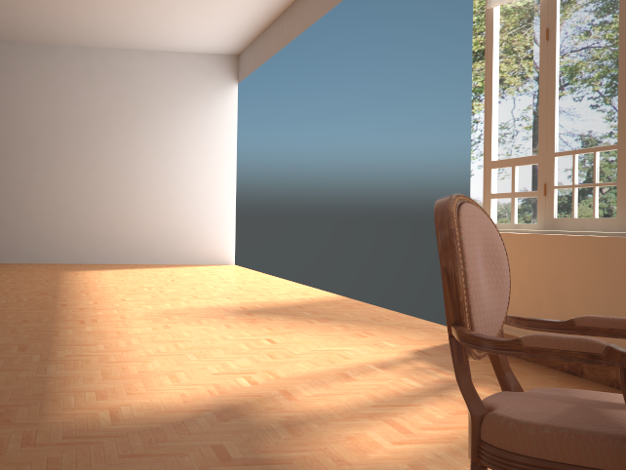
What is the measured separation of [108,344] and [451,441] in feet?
9.77

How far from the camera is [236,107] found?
1635 cm

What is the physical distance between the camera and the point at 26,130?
15.3 metres

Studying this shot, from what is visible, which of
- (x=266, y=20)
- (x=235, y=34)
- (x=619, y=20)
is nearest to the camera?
(x=619, y=20)

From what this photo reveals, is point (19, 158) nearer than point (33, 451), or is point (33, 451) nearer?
point (33, 451)

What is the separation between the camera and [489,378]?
4904 mm

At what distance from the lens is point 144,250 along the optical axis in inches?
627

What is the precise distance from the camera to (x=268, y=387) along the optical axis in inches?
175

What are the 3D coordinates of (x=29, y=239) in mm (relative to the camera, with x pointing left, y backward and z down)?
(5138, -15351, 84)

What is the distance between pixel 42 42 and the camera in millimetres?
15175

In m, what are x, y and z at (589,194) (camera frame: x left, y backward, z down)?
(-1.62, -5.24, -0.24)

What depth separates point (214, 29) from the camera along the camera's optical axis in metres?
14.2

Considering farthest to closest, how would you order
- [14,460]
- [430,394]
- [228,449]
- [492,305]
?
1. [430,394]
2. [228,449]
3. [14,460]
4. [492,305]

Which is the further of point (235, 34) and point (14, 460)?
point (235, 34)

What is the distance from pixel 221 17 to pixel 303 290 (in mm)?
4936

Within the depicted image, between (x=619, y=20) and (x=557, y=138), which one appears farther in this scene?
(x=557, y=138)

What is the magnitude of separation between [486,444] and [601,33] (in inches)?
148

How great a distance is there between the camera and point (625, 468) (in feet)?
5.91

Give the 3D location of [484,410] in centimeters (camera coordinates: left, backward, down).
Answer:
(-39, -204, 40)

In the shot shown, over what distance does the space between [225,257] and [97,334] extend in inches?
399

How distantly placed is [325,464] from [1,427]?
1.34m

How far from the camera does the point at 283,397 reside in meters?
4.21

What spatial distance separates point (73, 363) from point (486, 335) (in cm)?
354
